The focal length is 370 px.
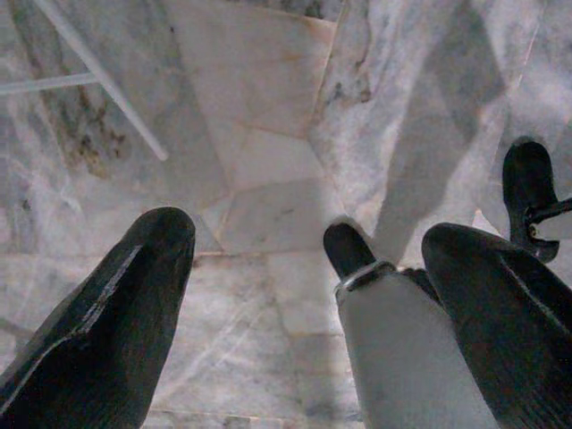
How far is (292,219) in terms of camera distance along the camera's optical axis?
2.109 feet

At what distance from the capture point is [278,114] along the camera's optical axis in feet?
2.08

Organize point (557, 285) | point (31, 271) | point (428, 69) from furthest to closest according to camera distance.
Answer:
point (31, 271) > point (428, 69) > point (557, 285)

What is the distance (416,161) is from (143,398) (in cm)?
60.3

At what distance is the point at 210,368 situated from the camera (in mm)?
686

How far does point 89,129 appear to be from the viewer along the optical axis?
0.68 metres

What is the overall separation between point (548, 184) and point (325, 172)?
1.132ft

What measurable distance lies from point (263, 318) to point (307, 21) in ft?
1.73

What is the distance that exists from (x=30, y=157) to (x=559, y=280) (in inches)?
33.47

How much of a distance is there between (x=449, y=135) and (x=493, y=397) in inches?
23.50

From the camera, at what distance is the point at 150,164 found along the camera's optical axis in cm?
66.7

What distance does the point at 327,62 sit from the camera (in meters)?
0.62

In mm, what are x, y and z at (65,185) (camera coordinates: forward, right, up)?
(694, -430, 56)

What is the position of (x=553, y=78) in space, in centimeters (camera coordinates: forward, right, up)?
(57.5, 42.3, 21.8)

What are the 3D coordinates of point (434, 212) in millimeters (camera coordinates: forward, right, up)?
(611, 247, 3)

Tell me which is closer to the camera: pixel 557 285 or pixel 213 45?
pixel 557 285

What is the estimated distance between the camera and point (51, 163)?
2.280 ft

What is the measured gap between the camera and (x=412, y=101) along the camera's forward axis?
0.60 m

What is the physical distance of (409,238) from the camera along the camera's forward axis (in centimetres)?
61.9

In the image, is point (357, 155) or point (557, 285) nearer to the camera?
point (557, 285)

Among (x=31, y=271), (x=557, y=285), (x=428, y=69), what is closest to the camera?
(x=557, y=285)

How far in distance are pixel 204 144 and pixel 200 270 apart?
231mm
